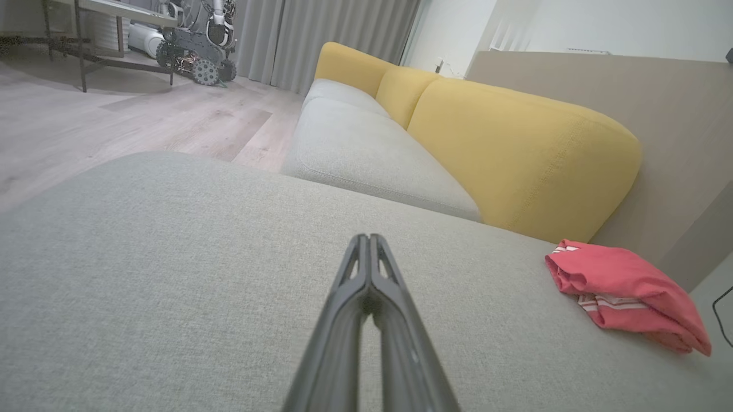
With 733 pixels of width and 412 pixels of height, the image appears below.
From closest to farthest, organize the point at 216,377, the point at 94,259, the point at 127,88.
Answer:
the point at 216,377, the point at 94,259, the point at 127,88

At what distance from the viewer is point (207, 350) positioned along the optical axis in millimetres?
198

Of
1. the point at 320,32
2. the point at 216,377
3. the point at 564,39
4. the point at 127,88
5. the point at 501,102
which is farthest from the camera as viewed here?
the point at 320,32

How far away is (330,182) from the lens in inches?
26.64

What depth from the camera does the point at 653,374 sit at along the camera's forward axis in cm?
33.2

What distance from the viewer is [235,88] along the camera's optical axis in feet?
8.487

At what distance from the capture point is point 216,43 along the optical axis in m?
2.370

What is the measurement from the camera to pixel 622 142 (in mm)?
682

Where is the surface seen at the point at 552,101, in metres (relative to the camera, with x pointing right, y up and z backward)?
(0.554, 0.351, -0.821)

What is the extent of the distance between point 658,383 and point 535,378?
0.658 feet

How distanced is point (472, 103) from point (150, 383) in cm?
120.6

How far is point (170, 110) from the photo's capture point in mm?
1589

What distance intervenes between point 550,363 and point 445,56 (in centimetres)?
235.0

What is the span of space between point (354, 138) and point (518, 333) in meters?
0.736

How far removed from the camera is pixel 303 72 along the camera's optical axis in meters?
3.312

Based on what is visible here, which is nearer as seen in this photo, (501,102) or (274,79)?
(501,102)

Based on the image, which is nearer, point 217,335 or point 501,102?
point 217,335

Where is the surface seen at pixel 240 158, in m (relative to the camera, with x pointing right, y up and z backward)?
(-0.619, 0.297, -1.367)

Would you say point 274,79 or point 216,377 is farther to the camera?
point 274,79

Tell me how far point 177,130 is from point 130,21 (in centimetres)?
211.2

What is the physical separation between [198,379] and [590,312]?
46.9cm

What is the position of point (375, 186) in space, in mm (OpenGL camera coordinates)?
(22, 81, -703)

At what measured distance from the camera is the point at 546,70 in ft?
3.852
